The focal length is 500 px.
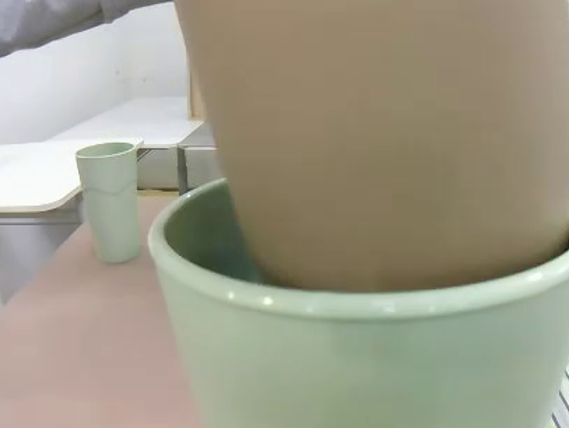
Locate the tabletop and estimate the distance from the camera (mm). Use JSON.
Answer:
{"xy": [17, 400], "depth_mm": 433}

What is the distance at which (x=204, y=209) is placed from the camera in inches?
3.97

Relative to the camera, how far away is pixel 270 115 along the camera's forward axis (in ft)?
0.221

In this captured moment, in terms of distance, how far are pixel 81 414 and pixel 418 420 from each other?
0.441 meters

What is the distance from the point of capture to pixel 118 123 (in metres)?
2.235

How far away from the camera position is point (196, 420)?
0.420 meters

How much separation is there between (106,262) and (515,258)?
0.719 meters

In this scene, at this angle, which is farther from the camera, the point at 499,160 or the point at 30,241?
the point at 30,241

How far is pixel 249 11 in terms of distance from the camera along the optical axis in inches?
2.43

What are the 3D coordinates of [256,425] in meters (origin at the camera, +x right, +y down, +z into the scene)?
(-0.005, 0.032, 0.073)

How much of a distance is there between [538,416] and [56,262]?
76.1 centimetres

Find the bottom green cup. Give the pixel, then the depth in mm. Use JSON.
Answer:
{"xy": [365, 400], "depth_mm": 63}

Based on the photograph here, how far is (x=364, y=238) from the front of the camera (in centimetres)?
6.9

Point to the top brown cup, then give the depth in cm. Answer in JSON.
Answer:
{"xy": [380, 91], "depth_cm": 6.0}

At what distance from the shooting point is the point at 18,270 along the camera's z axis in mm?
2110

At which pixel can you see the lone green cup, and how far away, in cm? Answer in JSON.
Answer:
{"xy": [106, 202], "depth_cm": 67.8}

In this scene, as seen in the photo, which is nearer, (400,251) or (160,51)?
(400,251)

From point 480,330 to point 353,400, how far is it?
19mm

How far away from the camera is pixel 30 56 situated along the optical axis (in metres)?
2.109

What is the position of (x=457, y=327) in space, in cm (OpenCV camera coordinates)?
(2.1, 1.4, 5.8)

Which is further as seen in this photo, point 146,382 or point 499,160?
point 146,382
